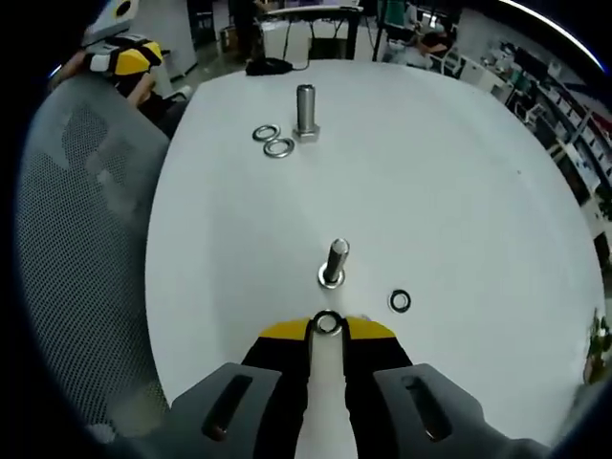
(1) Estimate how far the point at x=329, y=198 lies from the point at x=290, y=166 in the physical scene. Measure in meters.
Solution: Around 0.056 m
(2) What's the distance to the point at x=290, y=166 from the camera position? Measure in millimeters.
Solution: Around 201 mm
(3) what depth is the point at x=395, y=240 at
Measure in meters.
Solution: Around 0.166 m
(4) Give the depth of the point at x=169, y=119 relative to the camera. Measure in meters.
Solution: Around 0.524 m
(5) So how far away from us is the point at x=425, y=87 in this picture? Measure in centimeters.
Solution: Around 36.5 cm
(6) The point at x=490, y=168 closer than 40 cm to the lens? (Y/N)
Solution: Y
